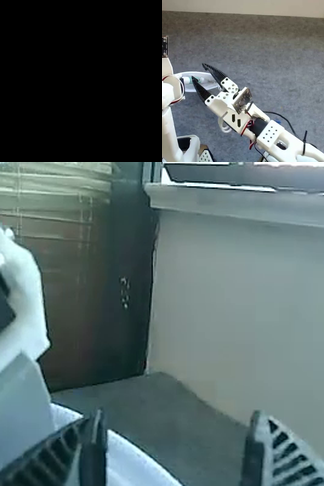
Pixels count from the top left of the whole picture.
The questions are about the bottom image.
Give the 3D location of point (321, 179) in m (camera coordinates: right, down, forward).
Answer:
(0.146, -0.132, 0.503)

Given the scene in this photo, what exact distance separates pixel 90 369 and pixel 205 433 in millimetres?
225

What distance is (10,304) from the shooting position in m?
0.120

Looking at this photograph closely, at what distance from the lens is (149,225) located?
30.12 inches

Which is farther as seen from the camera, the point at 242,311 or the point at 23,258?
the point at 242,311

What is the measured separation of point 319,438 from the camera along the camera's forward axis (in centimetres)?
56.9

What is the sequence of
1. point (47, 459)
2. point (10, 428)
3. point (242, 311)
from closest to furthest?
point (47, 459)
point (10, 428)
point (242, 311)

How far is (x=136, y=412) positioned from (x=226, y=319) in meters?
0.158

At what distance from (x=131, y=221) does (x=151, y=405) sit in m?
0.256

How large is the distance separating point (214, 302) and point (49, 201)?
0.248 meters

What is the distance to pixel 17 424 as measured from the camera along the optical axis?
134mm

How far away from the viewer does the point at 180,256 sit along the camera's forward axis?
2.387 ft

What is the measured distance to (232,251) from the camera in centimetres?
64.9

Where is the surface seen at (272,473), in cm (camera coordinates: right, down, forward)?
(2.1, 2.8, 10.5)

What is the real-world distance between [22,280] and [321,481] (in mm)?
73

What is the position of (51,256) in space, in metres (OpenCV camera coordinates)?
(-0.145, -0.089, 0.715)

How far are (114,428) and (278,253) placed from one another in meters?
0.265

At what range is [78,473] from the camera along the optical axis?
113 millimetres

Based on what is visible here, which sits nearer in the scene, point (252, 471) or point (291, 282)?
point (252, 471)

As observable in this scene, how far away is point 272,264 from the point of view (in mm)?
601

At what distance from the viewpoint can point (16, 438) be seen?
0.136 metres

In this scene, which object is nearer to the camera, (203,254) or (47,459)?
(47,459)

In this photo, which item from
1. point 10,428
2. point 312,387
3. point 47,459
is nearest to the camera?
point 47,459
